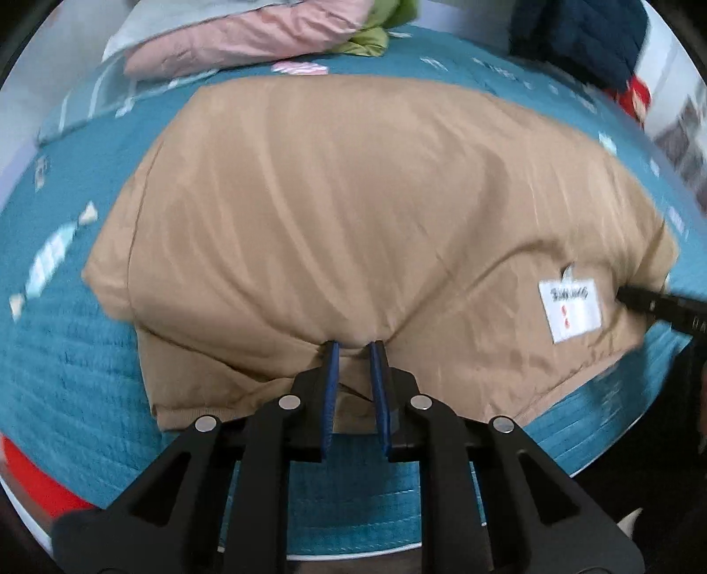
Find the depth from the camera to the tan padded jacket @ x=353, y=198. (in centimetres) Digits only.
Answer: 11.6
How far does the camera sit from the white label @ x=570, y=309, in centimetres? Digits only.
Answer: 11.9
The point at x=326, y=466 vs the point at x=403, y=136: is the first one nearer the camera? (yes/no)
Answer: Yes
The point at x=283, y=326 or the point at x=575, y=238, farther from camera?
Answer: point at x=575, y=238
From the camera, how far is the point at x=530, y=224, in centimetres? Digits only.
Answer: 12.0
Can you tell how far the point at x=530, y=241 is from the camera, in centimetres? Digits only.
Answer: 12.0
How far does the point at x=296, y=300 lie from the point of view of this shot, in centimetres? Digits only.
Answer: 10.5
